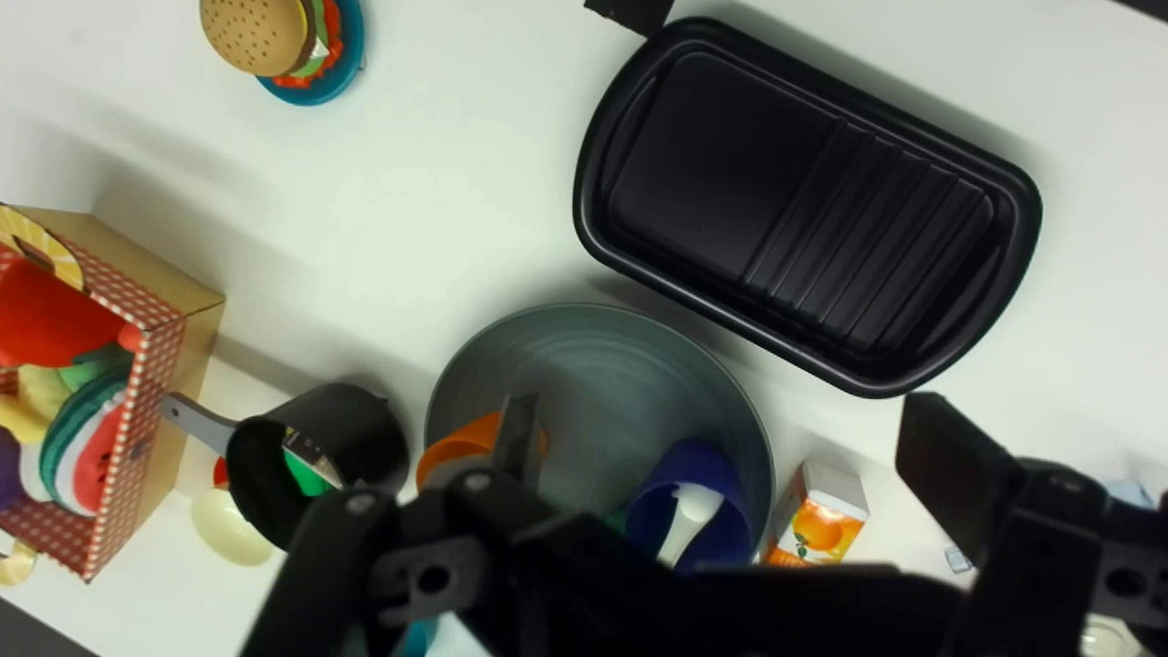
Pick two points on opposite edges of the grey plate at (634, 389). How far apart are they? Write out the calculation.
Actual size ≈ 23.2 cm
Edges: (441, 376), (768, 445)
Size in the image = √((768 - 441)² + (445 - 376)²) = 334 px
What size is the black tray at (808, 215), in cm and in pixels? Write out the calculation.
Actual size ≈ 25.9 cm
Edges: (596, 111), (999, 312)
Size in the image = √((999 - 596)² + (312 - 111)²) = 450 px
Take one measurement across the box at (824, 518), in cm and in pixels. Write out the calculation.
Actual size ≈ 5.5 cm
Edges: (777, 509), (862, 526)
Size in the image = √((862 - 777)² + (526 - 509)²) = 87 px
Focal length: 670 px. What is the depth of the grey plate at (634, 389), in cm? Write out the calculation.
Distance from the camera = focal length × actual size / size in the image = 670 × 23.2 / 334 = 46.5 cm
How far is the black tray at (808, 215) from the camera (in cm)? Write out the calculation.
Distance from the camera = focal length × actual size / size in the image = 670 × 25.9 / 450 = 38.6 cm
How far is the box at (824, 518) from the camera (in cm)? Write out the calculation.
Distance from the camera = focal length × actual size / size in the image = 670 × 5.5 / 87 = 42.4 cm
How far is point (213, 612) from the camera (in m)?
0.68
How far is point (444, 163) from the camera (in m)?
0.47
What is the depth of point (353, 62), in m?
0.46
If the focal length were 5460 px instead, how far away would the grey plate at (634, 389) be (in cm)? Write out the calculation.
Distance from the camera = focal length × actual size / size in the image = 5460 × 23.2 / 334 = 379.3 cm
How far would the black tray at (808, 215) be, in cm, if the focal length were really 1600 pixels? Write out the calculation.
Distance from the camera = focal length × actual size / size in the image = 1600 × 25.9 / 450 = 92.1 cm
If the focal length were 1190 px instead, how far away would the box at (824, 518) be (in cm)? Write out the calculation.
Distance from the camera = focal length × actual size / size in the image = 1190 × 5.5 / 87 = 75.2 cm
